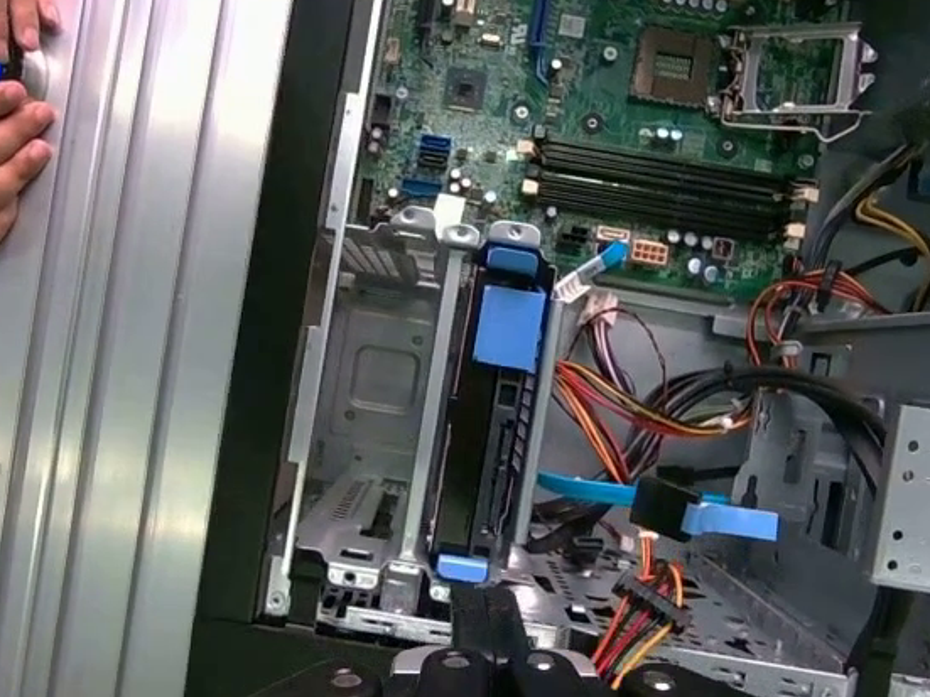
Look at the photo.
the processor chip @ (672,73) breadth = 0.041 m.
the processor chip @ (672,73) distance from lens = 0.359 m.
